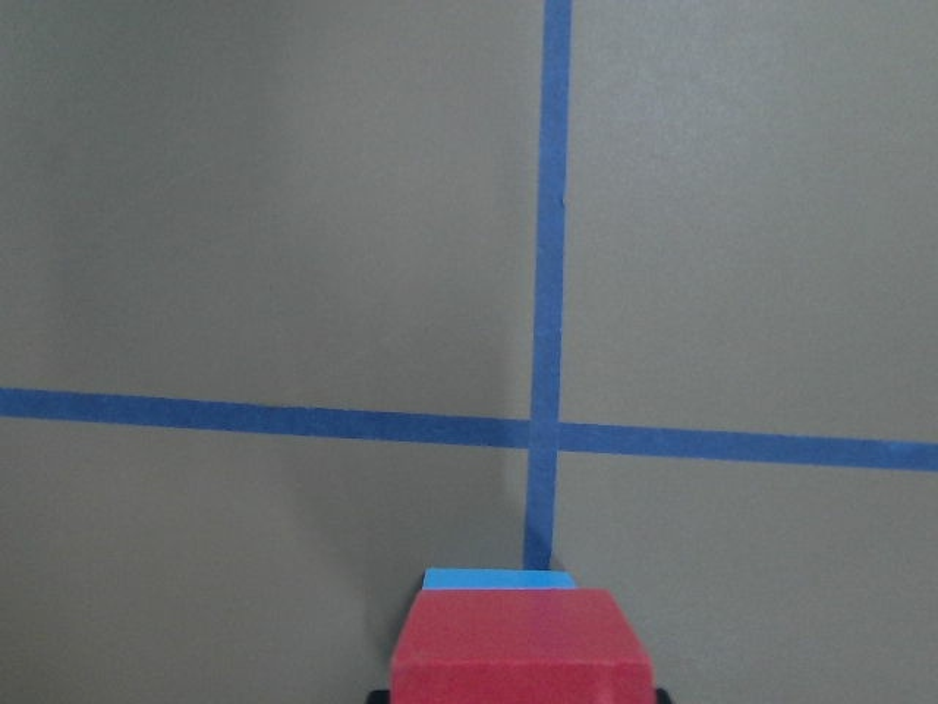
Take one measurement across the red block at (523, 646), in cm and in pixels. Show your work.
Physical span ≈ 5.4 cm
Opposite edges: (397, 646), (641, 646)
Span in the image = 641 - 397 = 244 px
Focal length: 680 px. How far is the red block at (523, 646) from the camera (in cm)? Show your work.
Depth = focal length * physical span / span in the image = 680 * 5.4 / 244 = 15.0 cm
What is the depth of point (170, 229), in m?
0.240
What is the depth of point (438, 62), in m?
0.245
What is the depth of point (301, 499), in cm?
23.6
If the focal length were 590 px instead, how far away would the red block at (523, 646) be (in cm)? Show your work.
Depth = focal length * physical span / span in the image = 590 * 5.4 / 244 = 13.1 cm
